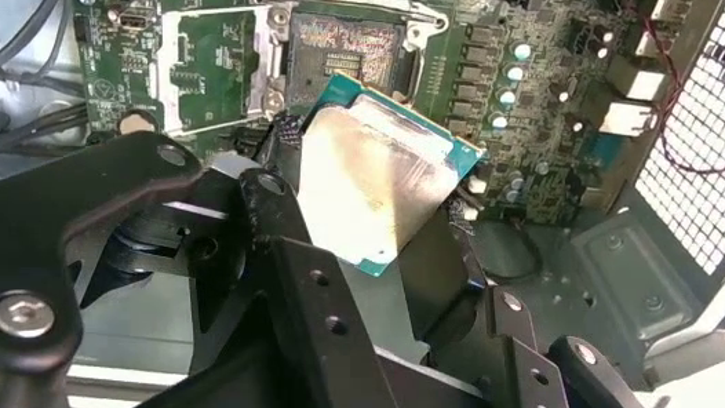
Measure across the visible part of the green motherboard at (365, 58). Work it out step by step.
Actual size ≈ 30.0 cm
Edge pixels: (82, 58), (654, 58)
Size in pixels = 654 - 82 = 572 px
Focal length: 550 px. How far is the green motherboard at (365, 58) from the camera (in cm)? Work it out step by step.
Depth = focal length × actual size / size in pixels = 550 × 30.0 / 572 = 28.8 cm
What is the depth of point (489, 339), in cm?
10.5
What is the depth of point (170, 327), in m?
0.248
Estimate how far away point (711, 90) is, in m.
0.244
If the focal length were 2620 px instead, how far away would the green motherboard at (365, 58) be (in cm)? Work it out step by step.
Depth = focal length × actual size / size in pixels = 2620 × 30.0 / 572 = 137.4 cm
